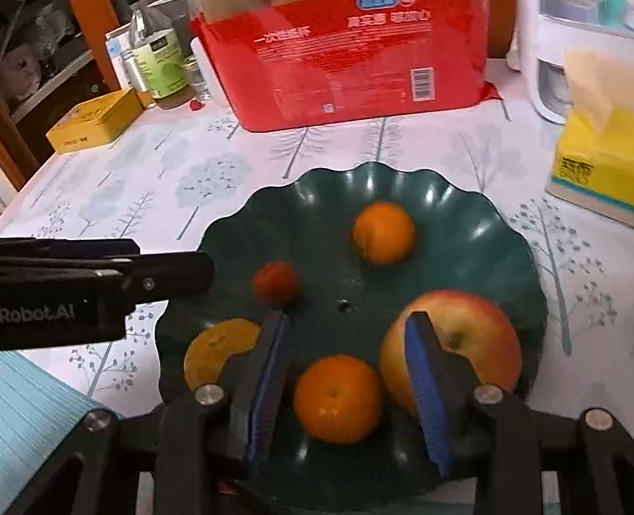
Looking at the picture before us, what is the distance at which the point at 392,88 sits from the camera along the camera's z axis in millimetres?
349

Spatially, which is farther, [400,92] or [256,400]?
[400,92]

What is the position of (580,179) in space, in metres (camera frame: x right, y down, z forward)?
(0.195, -0.054, 0.230)

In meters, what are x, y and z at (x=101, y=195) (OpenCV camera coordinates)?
(-0.277, -0.073, 0.430)

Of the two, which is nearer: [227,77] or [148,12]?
[227,77]

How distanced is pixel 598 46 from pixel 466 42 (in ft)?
0.423

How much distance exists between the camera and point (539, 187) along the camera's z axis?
271mm

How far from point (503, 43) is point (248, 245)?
1.420 ft

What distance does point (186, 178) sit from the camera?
0.398m

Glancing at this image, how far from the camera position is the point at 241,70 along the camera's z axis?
1.124 ft

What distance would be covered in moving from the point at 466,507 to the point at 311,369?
0.363 ft

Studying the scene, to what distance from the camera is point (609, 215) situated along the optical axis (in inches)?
9.04

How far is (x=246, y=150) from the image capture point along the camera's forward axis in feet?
1.327

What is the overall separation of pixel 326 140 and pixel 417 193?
0.147m

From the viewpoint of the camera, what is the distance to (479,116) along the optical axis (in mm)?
350

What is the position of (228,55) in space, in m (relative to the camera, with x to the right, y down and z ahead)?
(-0.090, -0.194, 0.328)

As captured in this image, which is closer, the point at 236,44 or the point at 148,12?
the point at 236,44

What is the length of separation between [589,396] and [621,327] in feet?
0.177

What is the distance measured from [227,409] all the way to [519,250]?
19.8 cm

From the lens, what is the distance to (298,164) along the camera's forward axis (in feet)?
1.192

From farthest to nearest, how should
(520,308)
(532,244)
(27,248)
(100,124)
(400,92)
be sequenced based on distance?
(100,124) > (400,92) > (532,244) > (520,308) > (27,248)

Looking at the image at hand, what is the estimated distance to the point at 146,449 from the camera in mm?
71

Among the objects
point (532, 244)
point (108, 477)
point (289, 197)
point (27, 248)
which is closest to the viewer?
point (108, 477)
